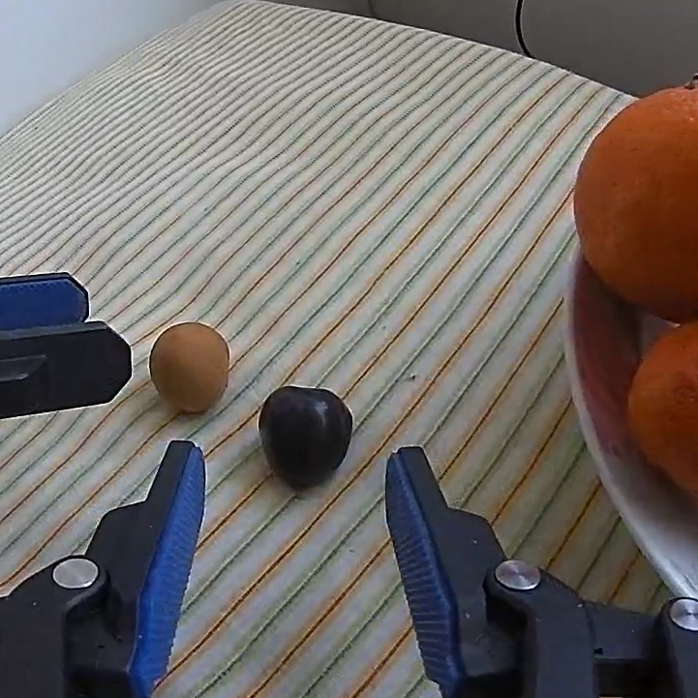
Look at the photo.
Input: Poking the small brown round fruit near <190, 356> so it drifts away from the small dark fruit near <303, 426>: right or left side, as the camera sees it?
Output: right
Input: After releasing the small dark fruit near <303, 426>, which way in the camera image should the wrist move to get to the small brown round fruit near <190, 356>, right or left?
Output: left
